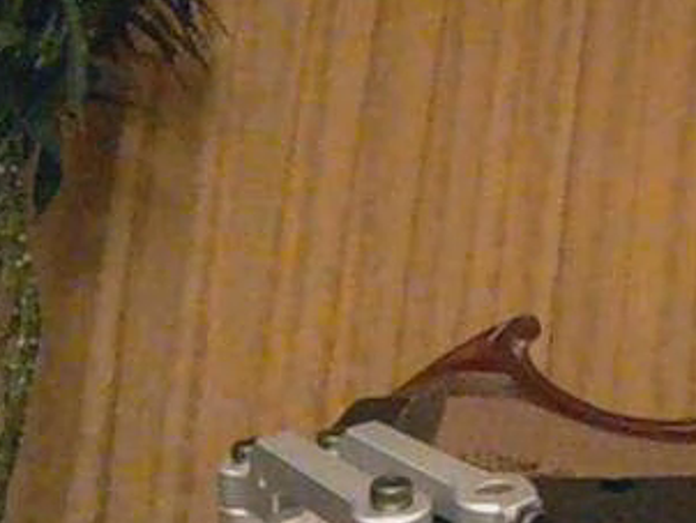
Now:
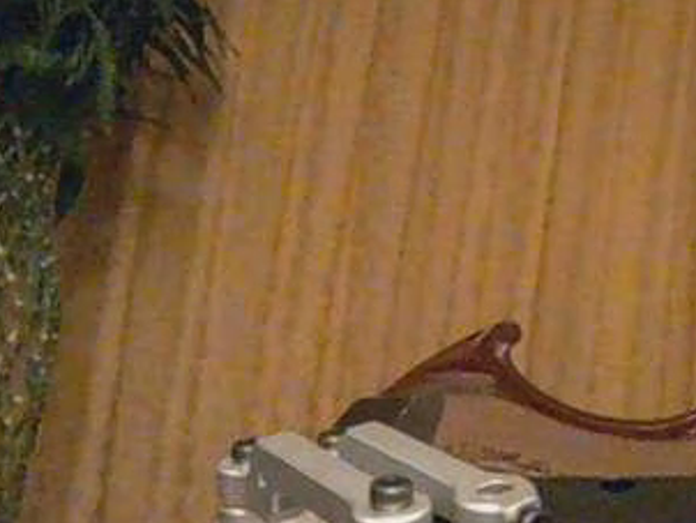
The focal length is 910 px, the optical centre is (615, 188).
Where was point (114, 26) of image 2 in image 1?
[87, 2]
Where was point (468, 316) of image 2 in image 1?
[485, 311]
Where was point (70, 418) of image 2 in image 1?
[65, 424]
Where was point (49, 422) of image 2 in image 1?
[40, 430]
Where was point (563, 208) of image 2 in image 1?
[583, 192]
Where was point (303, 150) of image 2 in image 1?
[303, 136]
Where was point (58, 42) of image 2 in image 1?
[25, 20]
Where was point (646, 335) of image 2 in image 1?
[674, 326]
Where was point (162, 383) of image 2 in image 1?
[161, 386]
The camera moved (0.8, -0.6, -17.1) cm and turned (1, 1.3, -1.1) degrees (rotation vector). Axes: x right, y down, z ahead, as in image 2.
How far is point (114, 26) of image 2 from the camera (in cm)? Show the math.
In image 1: (87, 2)
Lens distortion: small
Without the rotation = (87, 2) rotated by (-1, -1.3, 1.1) degrees = (65, 6)
Parallax in x = 65 − 114 = -49 px
Pixels from centre = 65 − 615 = -550 px
Depth = (focal length × move right − pixels from centre × move ahead) / parallax = (910 × 0.8 − (-550) × (-17.1)) / (-49) = (728 − 9405) / (-49) = -8677 / (-49) = 177.1 cm
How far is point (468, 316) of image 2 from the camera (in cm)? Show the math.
In image 1: (485, 311)
Lens distortion: small
Without the rotation = (485, 311) rotated by (-1, -1.3, 1.1) degrees = (461, 325)
Parallax in y = 325 − 316 = 9 px, too small to triangulate
Depth ≈ 245.0 cm
